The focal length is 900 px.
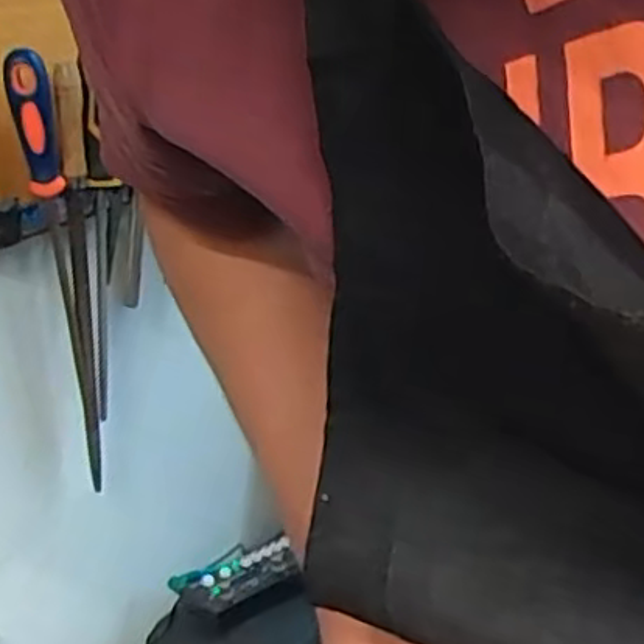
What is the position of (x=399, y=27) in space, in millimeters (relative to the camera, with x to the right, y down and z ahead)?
(16, -61, 187)

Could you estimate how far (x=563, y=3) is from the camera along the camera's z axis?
0.189 meters

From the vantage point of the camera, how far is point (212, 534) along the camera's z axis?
0.918 meters

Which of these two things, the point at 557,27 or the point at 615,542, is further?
the point at 615,542

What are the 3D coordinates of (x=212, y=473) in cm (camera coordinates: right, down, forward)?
(-11.2, 15.3, 92.2)

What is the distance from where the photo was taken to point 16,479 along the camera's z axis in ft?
2.371

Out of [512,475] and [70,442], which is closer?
[512,475]

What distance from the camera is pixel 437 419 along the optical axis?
0.243 m

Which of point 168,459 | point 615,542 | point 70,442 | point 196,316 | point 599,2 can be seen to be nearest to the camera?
point 599,2

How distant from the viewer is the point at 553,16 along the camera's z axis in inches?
7.53

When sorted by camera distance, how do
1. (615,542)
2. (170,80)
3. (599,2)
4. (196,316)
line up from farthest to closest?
(196,316), (170,80), (615,542), (599,2)

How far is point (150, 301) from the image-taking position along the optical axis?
813mm

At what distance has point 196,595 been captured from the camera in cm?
81.0

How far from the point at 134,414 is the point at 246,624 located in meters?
0.204

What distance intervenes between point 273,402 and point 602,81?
218 mm

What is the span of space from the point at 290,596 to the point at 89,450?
21.9cm

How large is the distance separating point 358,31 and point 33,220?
50.7 cm

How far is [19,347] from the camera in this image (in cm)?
70.9

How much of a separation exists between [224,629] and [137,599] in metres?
0.101

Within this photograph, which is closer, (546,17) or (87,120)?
(546,17)

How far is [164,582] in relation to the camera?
0.865 metres

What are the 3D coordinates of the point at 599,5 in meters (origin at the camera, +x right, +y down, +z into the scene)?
(0.056, -0.065, 0.185)

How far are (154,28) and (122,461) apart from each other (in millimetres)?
603
